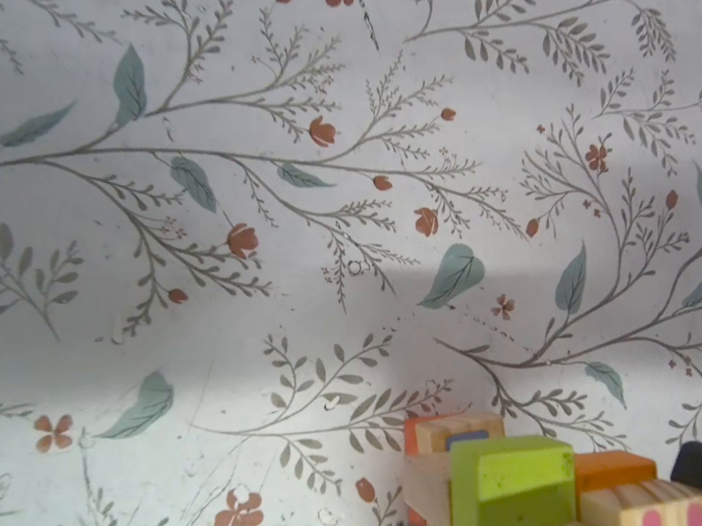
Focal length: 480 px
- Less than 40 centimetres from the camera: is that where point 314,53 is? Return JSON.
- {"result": true}
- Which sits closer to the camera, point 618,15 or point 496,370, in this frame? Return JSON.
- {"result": "point 496,370"}
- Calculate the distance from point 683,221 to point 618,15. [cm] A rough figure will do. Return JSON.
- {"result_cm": 10}
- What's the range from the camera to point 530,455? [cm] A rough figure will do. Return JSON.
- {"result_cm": 12}
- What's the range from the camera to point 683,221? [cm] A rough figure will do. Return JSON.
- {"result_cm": 25}
